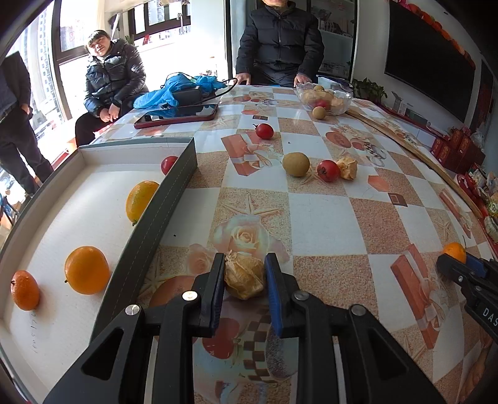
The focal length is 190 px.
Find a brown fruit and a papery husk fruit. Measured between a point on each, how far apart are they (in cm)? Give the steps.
Brown fruit: at (319, 113), depth: about 29.8 cm
Papery husk fruit: at (245, 277), depth: about 9.9 cm
Difference in the image plane: about 25.6 cm
Depth difference = 29.8 - 9.9 = 19.9 cm
Total distance = sqrt(difference in the image plane^2 + depth difference^2) = sqrt(25.6^2 + 19.9^2) = 32.4 cm
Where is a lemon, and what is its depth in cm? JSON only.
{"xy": [140, 200], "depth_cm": 12.8}
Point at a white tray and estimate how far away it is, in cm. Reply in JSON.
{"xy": [93, 149], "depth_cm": 19.9}
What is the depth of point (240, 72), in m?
0.928
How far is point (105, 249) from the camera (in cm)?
12.9
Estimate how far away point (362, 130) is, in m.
0.293
